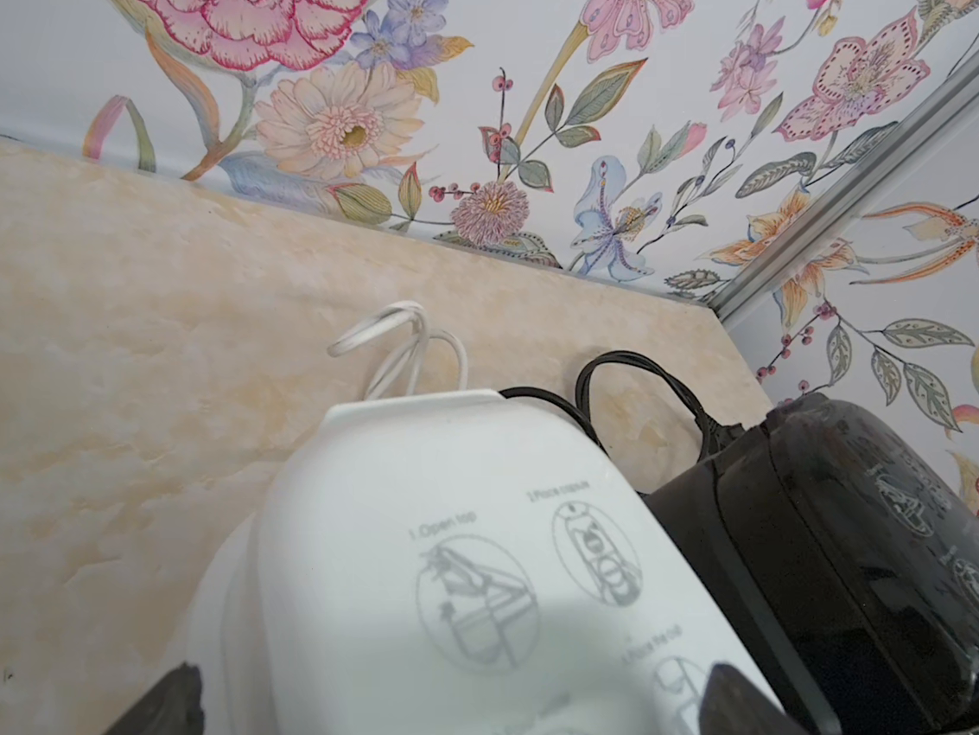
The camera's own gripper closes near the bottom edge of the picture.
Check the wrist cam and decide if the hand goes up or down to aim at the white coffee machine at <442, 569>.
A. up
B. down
A
